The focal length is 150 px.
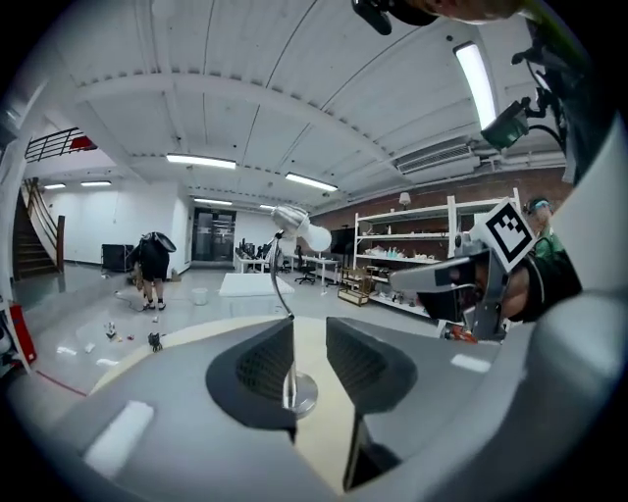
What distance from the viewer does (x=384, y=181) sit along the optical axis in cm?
329.4

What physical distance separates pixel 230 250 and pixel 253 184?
8.222ft

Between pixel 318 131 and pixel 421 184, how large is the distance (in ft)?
7.597

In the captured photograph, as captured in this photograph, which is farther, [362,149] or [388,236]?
[388,236]

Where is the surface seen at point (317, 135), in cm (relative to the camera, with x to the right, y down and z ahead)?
(13.6, -177.7, 202.2)

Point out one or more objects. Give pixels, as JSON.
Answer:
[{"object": "person", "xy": [151, 267]}]

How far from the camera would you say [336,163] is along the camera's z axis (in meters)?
2.813

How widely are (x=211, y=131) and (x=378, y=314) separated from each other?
4.225m

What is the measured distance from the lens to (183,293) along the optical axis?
259.9cm

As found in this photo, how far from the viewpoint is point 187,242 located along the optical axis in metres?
4.443

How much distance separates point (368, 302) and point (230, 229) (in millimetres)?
4946

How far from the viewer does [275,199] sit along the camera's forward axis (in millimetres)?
5302

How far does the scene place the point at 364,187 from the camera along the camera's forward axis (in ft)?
12.627

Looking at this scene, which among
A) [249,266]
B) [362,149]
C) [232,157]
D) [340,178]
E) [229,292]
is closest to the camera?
[229,292]

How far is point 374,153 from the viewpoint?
2040 millimetres

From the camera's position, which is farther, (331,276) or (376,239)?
(331,276)

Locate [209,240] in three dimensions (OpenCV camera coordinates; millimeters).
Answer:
(-3566, -226, 4714)

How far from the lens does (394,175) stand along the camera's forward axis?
291.2 cm
